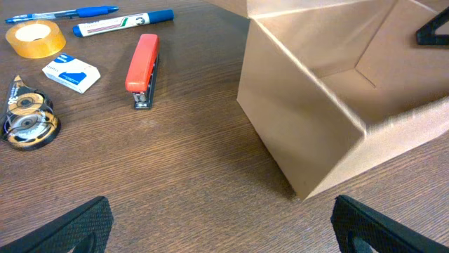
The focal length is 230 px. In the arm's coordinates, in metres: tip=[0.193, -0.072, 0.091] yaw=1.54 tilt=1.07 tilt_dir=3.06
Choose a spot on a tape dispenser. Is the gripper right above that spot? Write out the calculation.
Tape dispenser: pixel (30, 122)
Going straight down, the gripper lands at: (211, 245)
Error right in the image ~ -0.175 m
Error up in the image ~ 0.097 m
Image right, in the arm's axes = (cos(yaw), sin(yaw)) = (cos(1.54), sin(1.54)) = (0.031, 1.000)
Image up, in the arm's axes = (-sin(yaw), cos(yaw)) = (-1.000, 0.031)
Move = error right * image right + error up * image up = -0.175 * (0.031, 1.000) + 0.097 * (-1.000, 0.031) = (-0.102, -0.172) m
Target = tip + move = (0.193, -0.072) + (-0.102, -0.172) = (0.091, -0.244) m
Distance to move = sqrt((-0.102)**2 + (-0.172)**2) = 0.200 m
Lined up (within 0.02 m)? 0.200 >= 0.02, so no
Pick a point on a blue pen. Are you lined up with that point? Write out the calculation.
Blue pen: pixel (89, 11)
Going straight down, the gripper lands at: (211, 245)
Error right in the image ~ -0.191 m
Error up in the image ~ 0.298 m
Image right, in the arm's axes = (cos(yaw), sin(yaw)) = (cos(1.54), sin(1.54)) = (0.031, 1.000)
Image up, in the arm's axes = (-sin(yaw), cos(yaw)) = (-1.000, 0.031)
Move = error right * image right + error up * image up = -0.191 * (0.031, 1.000) + 0.298 * (-1.000, 0.031) = (-0.304, -0.182) m
Target = tip + move = (0.193, -0.072) + (-0.304, -0.182) = (-0.111, -0.254) m
Distance to move = sqrt((-0.304)**2 + (-0.182)**2) = 0.354 m
Lined up (within 0.02 m)? 0.354 >= 0.02, so no
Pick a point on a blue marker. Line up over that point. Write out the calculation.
Blue marker: pixel (88, 29)
Going straight down, the gripper lands at: (211, 245)
Error right in the image ~ -0.176 m
Error up in the image ~ 0.251 m
Image right, in the arm's axes = (cos(yaw), sin(yaw)) = (cos(1.54), sin(1.54)) = (0.031, 1.000)
Image up, in the arm's axes = (-sin(yaw), cos(yaw)) = (-1.000, 0.031)
Move = error right * image right + error up * image up = -0.176 * (0.031, 1.000) + 0.251 * (-1.000, 0.031) = (-0.256, -0.168) m
Target = tip + move = (0.193, -0.072) + (-0.256, -0.168) = (-0.063, -0.240) m
Distance to move = sqrt((-0.256)**2 + (-0.168)**2) = 0.306 m
Lined up before the move (within 0.02 m)? 0.306 >= 0.02, so no
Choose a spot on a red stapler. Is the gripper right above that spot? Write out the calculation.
Red stapler: pixel (142, 72)
Going straight down, the gripper lands at: (211, 245)
Error right in the image ~ -0.076 m
Error up in the image ~ 0.146 m
Image right, in the arm's axes = (cos(yaw), sin(yaw)) = (cos(1.54), sin(1.54)) = (0.031, 1.000)
Image up, in the arm's axes = (-sin(yaw), cos(yaw)) = (-1.000, 0.031)
Move = error right * image right + error up * image up = -0.076 * (0.031, 1.000) + 0.146 * (-1.000, 0.031) = (-0.148, -0.071) m
Target = tip + move = (0.193, -0.072) + (-0.148, -0.071) = (0.045, -0.143) m
Distance to move = sqrt((-0.148)**2 + (-0.071)**2) = 0.164 m
Lined up (within 0.02 m)? 0.164 >= 0.02, so no
